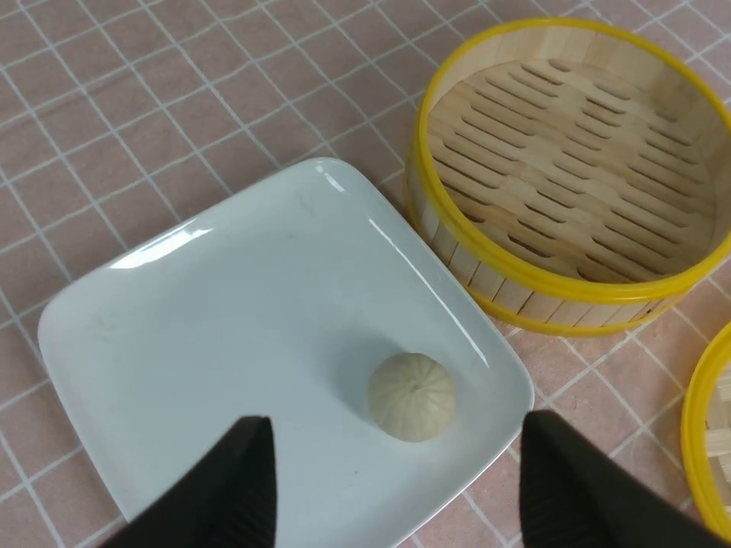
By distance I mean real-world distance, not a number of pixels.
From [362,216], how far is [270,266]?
2.89 inches

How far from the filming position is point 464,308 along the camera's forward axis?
451mm

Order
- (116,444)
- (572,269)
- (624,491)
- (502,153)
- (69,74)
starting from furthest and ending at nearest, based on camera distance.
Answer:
(69,74) > (502,153) > (572,269) > (116,444) > (624,491)

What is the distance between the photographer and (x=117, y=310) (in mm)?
447

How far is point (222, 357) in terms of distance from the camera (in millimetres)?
439

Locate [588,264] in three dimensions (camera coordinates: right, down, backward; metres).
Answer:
(0.149, -0.006, -0.461)

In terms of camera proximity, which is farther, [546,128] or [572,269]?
[546,128]

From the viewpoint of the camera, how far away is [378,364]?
1.450 feet

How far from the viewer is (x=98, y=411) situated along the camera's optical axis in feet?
1.367

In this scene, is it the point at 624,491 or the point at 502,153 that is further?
the point at 502,153

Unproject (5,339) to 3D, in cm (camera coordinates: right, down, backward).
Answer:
(-22.7, 4.2, -43.8)

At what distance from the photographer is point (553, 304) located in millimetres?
428

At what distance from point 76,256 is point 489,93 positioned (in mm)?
319

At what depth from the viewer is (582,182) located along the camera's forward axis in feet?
1.622

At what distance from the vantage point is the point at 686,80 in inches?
19.56

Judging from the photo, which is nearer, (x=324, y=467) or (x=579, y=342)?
(x=324, y=467)

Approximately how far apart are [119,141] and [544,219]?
314 mm

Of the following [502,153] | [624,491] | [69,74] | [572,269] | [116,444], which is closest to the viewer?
[624,491]

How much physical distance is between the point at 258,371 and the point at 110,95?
0.256 m

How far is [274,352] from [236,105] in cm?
21.0

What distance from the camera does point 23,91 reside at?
53.1 cm

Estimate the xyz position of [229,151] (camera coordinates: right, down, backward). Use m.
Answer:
(-0.101, -0.091, -0.518)

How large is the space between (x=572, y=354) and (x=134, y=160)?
339mm
